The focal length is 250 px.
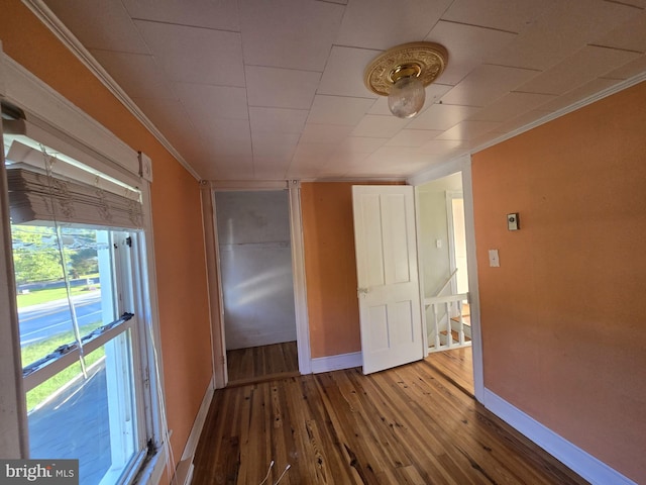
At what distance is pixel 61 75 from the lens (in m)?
0.77

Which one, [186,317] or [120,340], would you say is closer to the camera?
[120,340]

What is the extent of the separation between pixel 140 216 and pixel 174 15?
797mm

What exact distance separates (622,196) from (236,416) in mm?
2940

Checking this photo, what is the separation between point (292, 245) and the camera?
109 inches

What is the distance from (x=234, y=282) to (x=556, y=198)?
3500 mm

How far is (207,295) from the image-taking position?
256 cm

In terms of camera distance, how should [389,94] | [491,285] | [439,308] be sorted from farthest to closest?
[439,308]
[491,285]
[389,94]

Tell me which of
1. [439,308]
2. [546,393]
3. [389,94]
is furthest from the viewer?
[439,308]

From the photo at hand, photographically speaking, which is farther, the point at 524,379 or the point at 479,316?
the point at 479,316

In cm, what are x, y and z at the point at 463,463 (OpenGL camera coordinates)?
(89, -139, -159)

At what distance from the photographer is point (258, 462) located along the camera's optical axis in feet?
5.49

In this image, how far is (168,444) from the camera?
1296 millimetres

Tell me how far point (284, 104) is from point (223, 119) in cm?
37

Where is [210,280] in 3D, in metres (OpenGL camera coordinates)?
(-1.17, -0.39, -2.64)

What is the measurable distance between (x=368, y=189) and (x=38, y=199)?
2442mm

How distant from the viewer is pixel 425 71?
1.01 m

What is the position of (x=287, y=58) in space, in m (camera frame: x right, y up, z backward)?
(-0.13, 0.67, -0.92)

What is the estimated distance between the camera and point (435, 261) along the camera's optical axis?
3.88 meters

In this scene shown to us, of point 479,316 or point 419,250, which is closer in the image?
point 479,316

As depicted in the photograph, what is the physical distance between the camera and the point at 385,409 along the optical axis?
2141mm

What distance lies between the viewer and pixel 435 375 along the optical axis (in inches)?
103

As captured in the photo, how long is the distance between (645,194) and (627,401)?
1.03 meters
